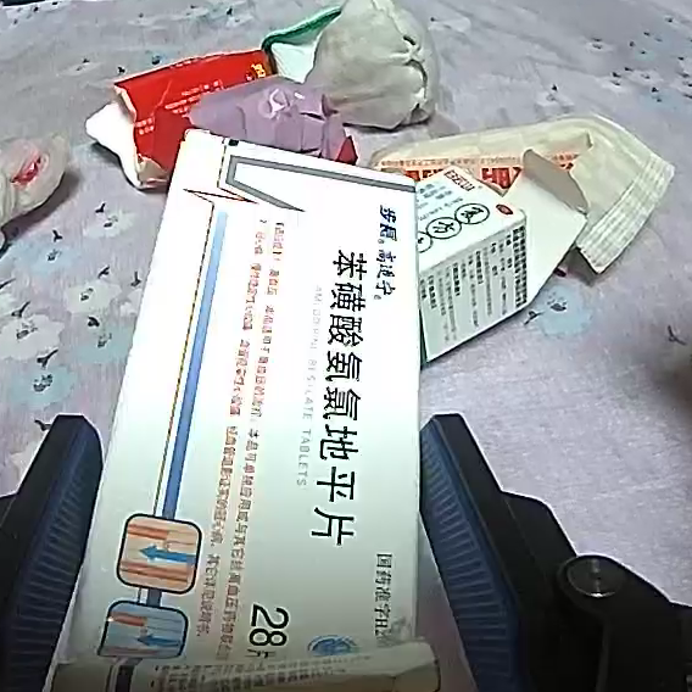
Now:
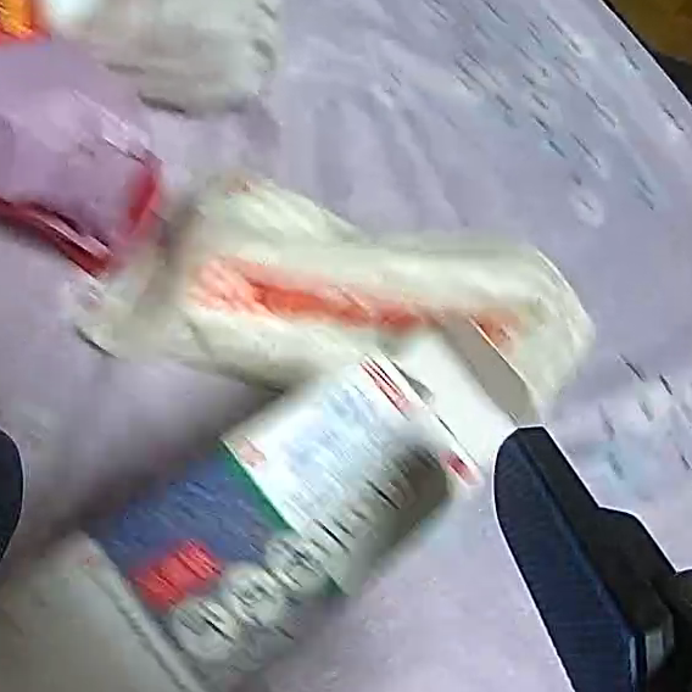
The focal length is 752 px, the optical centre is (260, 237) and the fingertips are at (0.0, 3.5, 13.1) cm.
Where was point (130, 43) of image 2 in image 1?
[332, 82]
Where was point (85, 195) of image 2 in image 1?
[298, 143]
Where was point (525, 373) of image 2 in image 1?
[584, 183]
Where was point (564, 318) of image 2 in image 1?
[626, 153]
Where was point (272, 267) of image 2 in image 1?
[411, 159]
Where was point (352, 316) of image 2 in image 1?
[468, 178]
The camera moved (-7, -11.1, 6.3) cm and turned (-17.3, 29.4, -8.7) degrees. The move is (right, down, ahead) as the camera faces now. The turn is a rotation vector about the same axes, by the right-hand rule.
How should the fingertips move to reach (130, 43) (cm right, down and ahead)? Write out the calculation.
Same point in image 1: (332, 82)
Lens distortion: small
Without the rotation = (332, 82) rotated by (17.3, -29.4, 8.7) degrees = (-42, -227)
Parallax in y = -227 - 43 = -270 px
Pixels from centre = -227 - 237 = -464 px
Depth = (focal length * move down - pixels from centre * move ahead) / parallax = (752 * (-11.1) - (-464) * 6.3) / (-270) = (-8347.2 - (-2923.2)) / (-270) = -5424 / (-270) = 20.1 cm
Right of the camera ~ -3.6 cm
Down from the camera ~ -5.4 cm
From the fingertips = (right, down, depth) - fingertips = (-3.6, -5.4, 20.1) - (0.0, 3.5, 13.1) = (-3.6, -8.9, 7.0) cm
Between the fingers? no
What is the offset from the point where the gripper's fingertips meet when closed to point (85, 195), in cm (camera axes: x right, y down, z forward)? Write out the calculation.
Same point in image 1: (298, 143)
Lens distortion: small
Without the rotation = (298, 143) rotated by (17.3, -29.4, 8.7) degrees = (-95, -161)
Parallax in y = -161 - 195 = -356 px
Pixels from centre = -161 - 237 = -398 px
Depth = (focal length * move down - pixels from centre * move ahead) / parallax = (752 * (-11.1) - (-398) * 6.3) / (-356) = (-8347.2 - (-2507.4)) / (-356) = -5839.8 / (-356) = 16.4 cm
Right of the camera = (x - centre x) * depth / focal length = (85 - 260) * 16.4 / 752 = -3.8 cm
Down from the camera = (y - centre y) * depth / focal length = (195 - 237) * 16.4 / 752 = -0.9 cm
From the fingertips = (right, down, depth) - fingertips = (-3.8, -0.9, 16.4) - (0.0, 3.5, 13.1) = (-3.8, -4.4, 3.3) cm
Between the fingers? no
